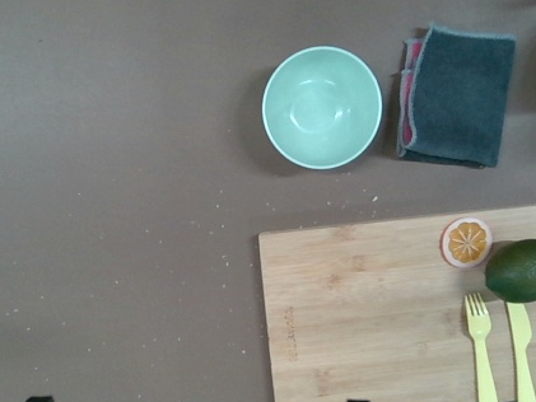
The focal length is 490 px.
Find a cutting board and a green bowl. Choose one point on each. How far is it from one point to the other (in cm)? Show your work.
Cutting board: at (366, 319), depth ≈ 57.2 cm
Green bowl: at (324, 96), depth ≈ 52.4 cm
Gap in the image plane ≈ 25.4 cm
Depth gap = 57.2 - 52.4 = 4.8 cm
Straight-line distance = √(gap in the image plane² + depth gap²) = √(25.4² + 4.8²) = 25.8 cm
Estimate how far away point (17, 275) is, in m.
0.58
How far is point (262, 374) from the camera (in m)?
0.60
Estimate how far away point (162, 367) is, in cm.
59.9
